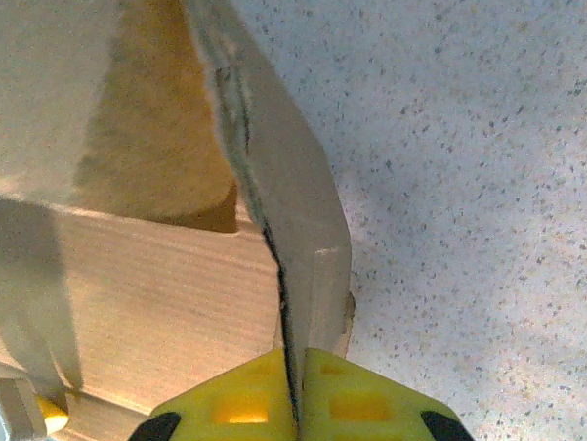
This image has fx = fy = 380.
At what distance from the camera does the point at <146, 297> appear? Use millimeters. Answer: Approx. 252 mm
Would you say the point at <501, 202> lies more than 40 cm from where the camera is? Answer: No
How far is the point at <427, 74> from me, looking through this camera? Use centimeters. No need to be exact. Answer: Approx. 22 cm
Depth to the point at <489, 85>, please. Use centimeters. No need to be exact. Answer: Approx. 21 cm
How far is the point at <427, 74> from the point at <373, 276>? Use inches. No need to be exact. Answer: Approx. 5 in
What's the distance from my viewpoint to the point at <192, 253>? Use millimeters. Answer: Approx. 239 mm
